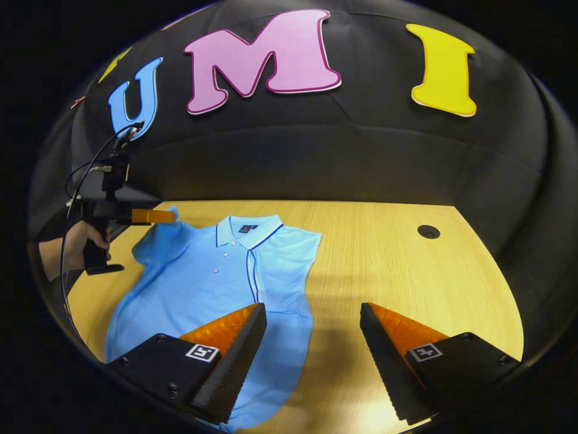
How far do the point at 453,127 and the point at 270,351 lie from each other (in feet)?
1.94

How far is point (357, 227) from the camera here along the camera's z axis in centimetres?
41.9

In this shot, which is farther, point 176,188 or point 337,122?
point 176,188

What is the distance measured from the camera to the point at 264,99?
1.126 feet

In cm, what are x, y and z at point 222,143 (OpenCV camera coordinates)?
(-17.9, -21.6, 45.4)

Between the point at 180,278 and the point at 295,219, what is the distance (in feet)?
1.04

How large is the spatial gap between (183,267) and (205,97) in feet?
1.42

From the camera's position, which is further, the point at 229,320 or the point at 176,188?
the point at 176,188

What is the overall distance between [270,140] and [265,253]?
0.956ft

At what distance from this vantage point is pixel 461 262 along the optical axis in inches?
9.95

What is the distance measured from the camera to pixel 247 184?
1.843 feet

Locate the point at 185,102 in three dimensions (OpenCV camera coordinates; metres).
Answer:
(-0.275, -0.326, 0.353)

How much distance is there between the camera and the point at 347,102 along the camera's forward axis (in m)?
0.32

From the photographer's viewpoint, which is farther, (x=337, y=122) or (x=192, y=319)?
(x=337, y=122)

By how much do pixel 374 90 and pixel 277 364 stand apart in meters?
0.54

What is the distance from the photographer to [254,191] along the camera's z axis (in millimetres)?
586

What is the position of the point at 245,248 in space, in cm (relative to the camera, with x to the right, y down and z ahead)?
(-9.3, 7.6, 40.1)

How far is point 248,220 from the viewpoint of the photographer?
1.661 ft

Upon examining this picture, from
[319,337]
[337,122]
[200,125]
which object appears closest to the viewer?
[319,337]

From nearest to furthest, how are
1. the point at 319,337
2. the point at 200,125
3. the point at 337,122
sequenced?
the point at 319,337 → the point at 337,122 → the point at 200,125

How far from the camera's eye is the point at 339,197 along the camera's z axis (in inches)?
20.79

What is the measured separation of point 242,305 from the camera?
0.27m

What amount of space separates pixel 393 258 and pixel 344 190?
0.26m
